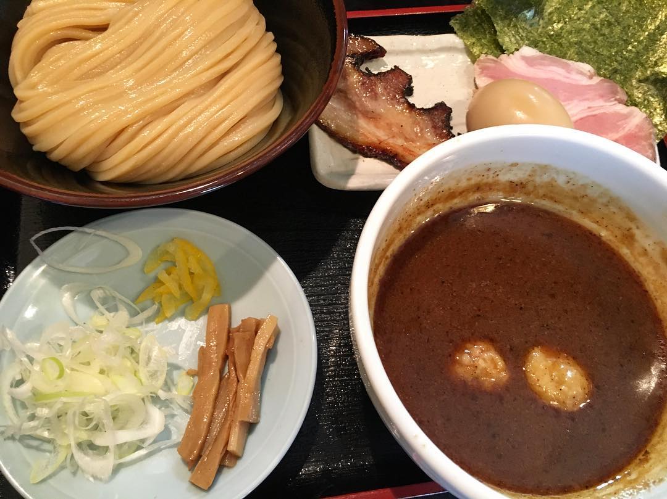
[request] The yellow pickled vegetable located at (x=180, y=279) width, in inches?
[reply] I'd estimate 1.6 inches.
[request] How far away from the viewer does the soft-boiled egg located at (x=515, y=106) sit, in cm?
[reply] About 37.7 centimetres from the camera.
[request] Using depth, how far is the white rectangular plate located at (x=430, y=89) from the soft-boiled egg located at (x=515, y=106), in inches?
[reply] That's roughly 2.3 inches.
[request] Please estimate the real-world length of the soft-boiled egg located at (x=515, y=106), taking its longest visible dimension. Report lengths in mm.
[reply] Around 50 millimetres, longest side.
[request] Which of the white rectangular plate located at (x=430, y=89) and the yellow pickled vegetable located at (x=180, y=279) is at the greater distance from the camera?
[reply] The white rectangular plate, it's more distant.
